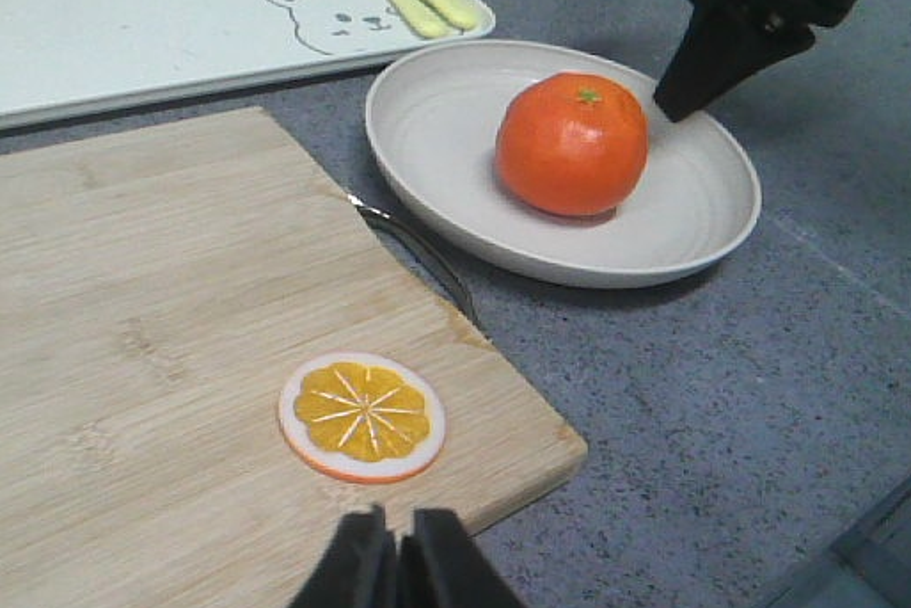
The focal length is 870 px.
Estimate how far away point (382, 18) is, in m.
0.542
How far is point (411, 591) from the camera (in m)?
0.112
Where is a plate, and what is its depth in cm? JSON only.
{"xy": [437, 102], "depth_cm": 47.9}
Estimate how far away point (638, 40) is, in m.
0.596
